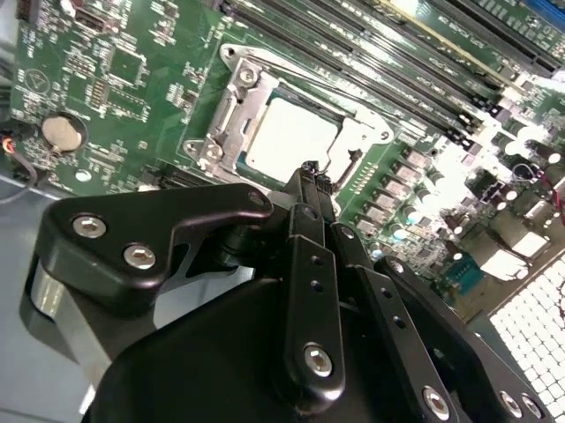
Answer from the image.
Input: Is distance camera to the green motherboard at x=133, y=106 smaller than 3 inches? Yes or no?
Output: no
Input: What's the distance to the cpu cover at x=230, y=113 from the camera position? In inches, please. Just the number.
Output: 7.2
Input: Could you figure out which of pixel x=196, y=103 and pixel x=375, y=206 is farther away?
Output: pixel x=375, y=206
Input: The green motherboard at x=133, y=106 to pixel x=136, y=346, how far? In inches, please. Just the number.
Output: 6.3
Input: Please report the distance between the lens and pixel x=25, y=205. In inches, please. Just the number.
Output: 7.7
Input: What is the depth value of pixel x=501, y=253? In inches, please. Just the number.
Output: 8.1
